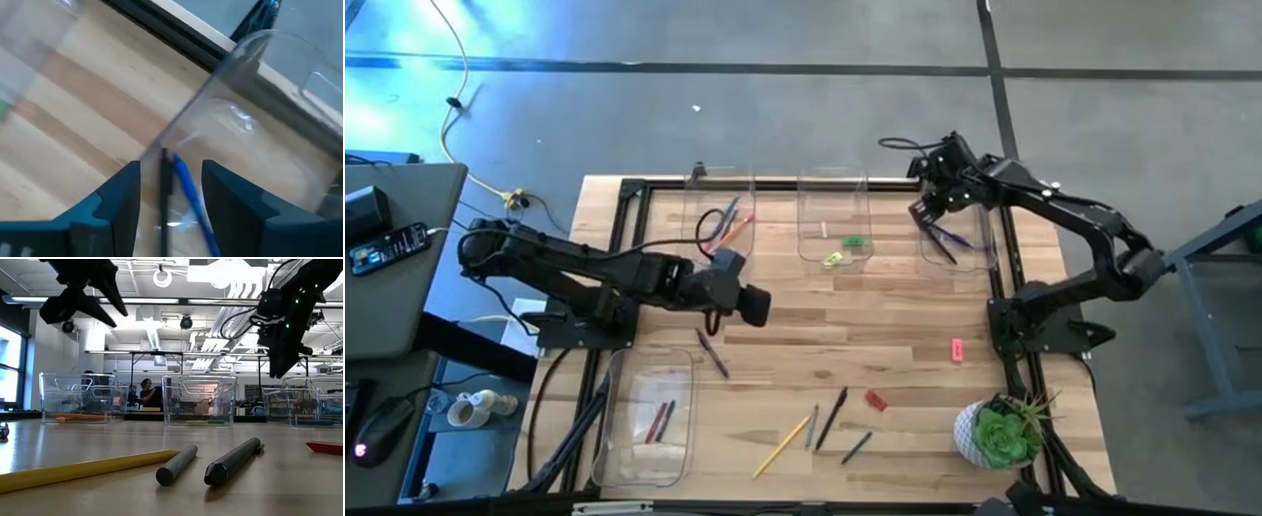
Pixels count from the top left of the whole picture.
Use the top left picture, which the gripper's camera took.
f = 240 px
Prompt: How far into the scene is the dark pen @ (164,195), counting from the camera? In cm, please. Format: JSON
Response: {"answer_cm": 22.6}

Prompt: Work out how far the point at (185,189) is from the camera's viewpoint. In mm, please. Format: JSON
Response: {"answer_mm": 227}

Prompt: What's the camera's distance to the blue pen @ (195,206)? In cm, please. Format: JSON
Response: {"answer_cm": 22.9}

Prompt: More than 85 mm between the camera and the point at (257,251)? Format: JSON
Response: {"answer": false}

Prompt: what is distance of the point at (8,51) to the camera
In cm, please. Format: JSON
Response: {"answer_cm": 22.5}

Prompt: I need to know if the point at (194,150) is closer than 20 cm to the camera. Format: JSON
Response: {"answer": false}

